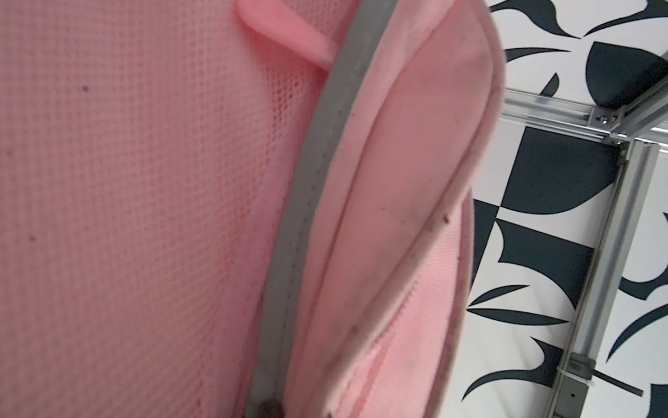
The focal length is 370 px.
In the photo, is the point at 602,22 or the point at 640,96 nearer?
the point at 602,22

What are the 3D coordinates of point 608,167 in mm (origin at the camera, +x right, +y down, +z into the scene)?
(405, -58, 613)

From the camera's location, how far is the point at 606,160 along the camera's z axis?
61.4 centimetres

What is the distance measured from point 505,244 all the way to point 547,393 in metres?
0.209

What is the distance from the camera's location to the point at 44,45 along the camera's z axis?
0.058 meters

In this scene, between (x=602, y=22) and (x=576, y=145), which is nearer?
(x=602, y=22)

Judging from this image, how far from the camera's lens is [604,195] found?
1.995 feet

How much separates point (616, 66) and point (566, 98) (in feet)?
0.342

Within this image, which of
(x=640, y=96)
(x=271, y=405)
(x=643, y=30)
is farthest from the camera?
(x=640, y=96)

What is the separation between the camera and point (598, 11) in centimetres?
43.4

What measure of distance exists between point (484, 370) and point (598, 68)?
422mm

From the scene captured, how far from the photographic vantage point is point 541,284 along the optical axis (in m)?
0.607

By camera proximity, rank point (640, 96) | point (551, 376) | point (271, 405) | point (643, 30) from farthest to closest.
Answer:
point (551, 376) > point (640, 96) > point (643, 30) > point (271, 405)

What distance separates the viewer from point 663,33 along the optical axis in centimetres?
43.9

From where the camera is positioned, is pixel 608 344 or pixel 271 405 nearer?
pixel 271 405

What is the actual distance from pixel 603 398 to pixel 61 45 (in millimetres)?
719

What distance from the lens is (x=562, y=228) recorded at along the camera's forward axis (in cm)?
61.2

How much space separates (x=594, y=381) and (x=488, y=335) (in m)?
0.142

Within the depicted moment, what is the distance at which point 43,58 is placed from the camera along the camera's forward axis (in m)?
0.058

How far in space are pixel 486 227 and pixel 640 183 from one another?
0.202 m

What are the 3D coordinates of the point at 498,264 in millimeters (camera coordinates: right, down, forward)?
(253, 81, 621)

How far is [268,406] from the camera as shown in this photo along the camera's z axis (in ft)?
0.286

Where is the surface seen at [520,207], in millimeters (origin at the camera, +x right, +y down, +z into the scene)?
(288, -2, 627)
